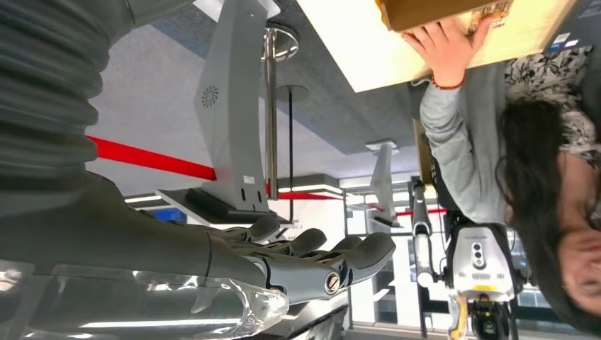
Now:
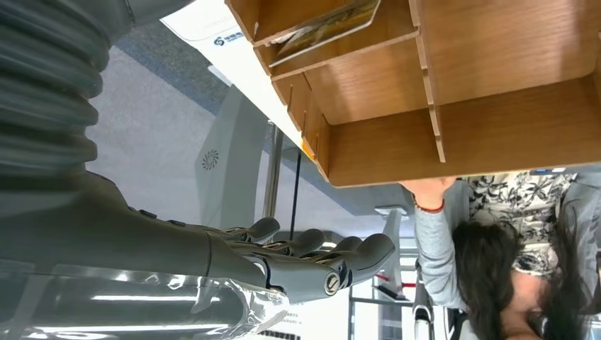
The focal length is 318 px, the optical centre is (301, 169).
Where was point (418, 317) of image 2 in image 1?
[418, 232]
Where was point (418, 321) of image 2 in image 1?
[418, 235]
